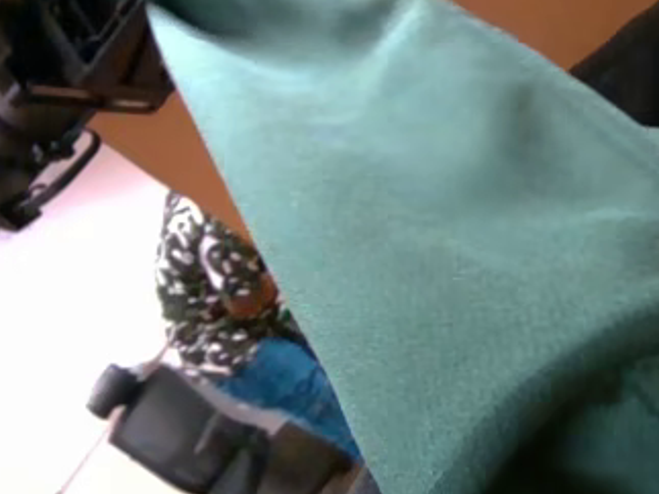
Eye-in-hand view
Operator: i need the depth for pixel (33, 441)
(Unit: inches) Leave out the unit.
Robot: 153.2
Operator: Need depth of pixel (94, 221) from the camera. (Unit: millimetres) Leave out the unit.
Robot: 4038
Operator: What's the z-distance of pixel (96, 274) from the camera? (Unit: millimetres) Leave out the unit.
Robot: 3996
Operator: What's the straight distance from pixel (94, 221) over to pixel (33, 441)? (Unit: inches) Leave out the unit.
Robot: 47.8
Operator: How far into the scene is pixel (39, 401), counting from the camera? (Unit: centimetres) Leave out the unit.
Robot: 391.6
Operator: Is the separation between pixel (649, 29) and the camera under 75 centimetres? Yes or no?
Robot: Yes
